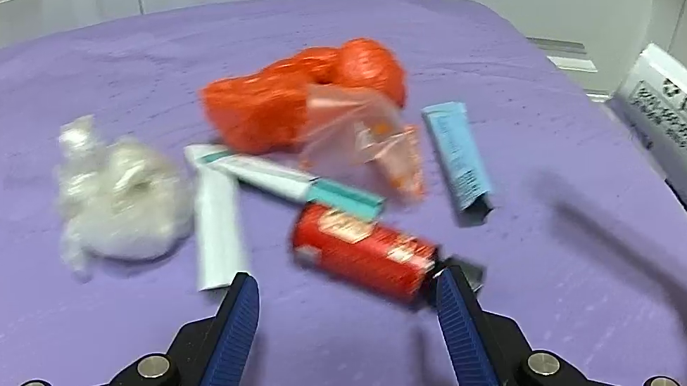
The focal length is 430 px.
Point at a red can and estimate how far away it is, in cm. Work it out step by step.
Pixel: (362, 252)
Opposite edges: (351, 284), (373, 222)
Apparent size = √((373 − 351)² + (284 − 222)²) = 66 px
Real size ≈ 2.4 cm
Distance from the camera = focal length × real size ÷ apparent size = 430 × 2.4 ÷ 66 = 15.6 cm
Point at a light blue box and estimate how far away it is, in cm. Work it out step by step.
Pixel: (461, 153)
Opposite edges: (441, 170), (481, 156)
Apparent size = √((481 − 441)² + (170 − 156)²) = 42 px
Real size ≈ 2.0 cm
Distance from the camera = focal length × real size ÷ apparent size = 430 × 2.0 ÷ 42 = 20.5 cm
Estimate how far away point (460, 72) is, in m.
0.279
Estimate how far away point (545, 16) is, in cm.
57.7
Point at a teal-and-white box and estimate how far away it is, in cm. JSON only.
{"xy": [292, 185], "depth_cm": 18.4}
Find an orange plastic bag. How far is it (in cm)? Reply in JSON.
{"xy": [299, 97], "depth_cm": 18.6}
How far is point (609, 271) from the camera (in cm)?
16.0
